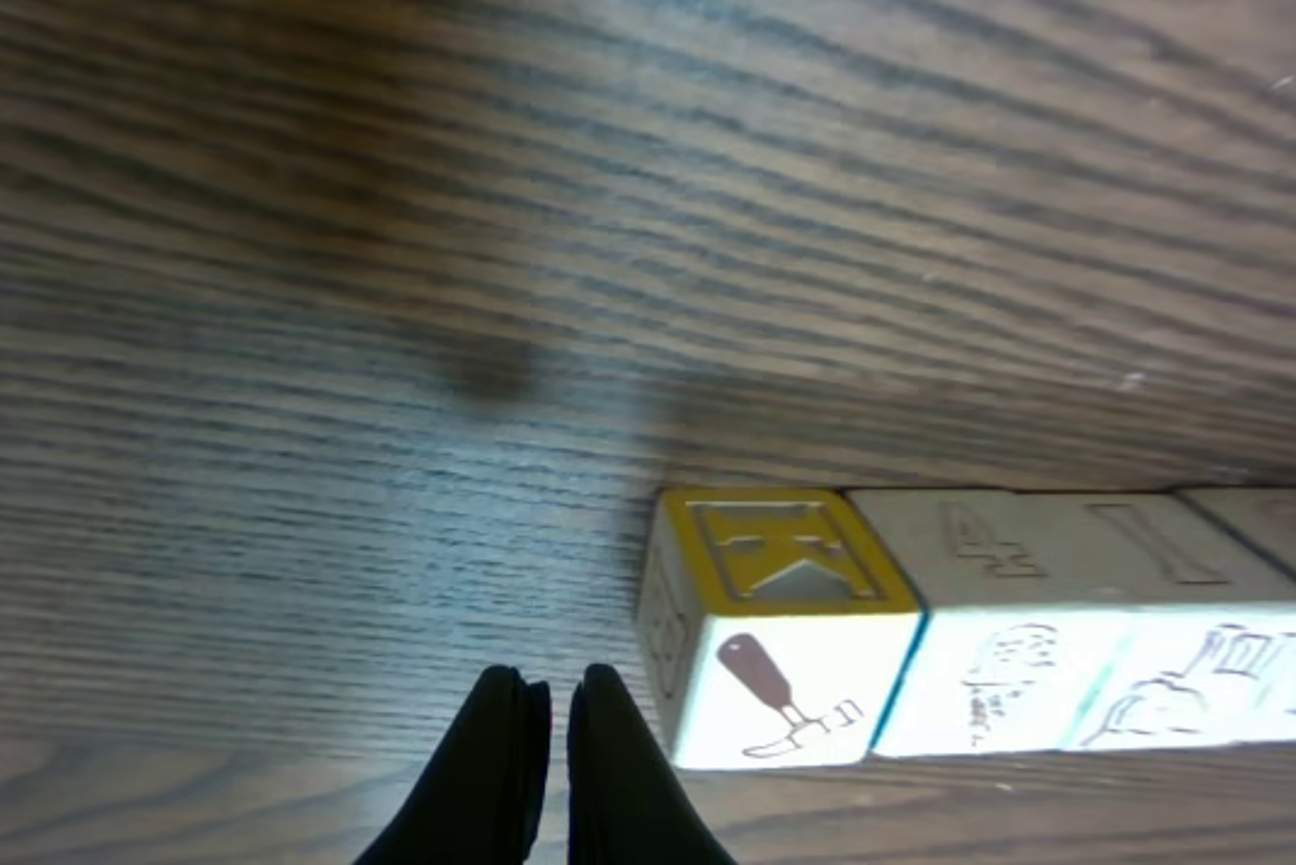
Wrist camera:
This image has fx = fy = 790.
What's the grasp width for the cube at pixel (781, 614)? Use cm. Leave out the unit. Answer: 4.1
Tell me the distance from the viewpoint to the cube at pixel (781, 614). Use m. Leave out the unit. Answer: 0.103
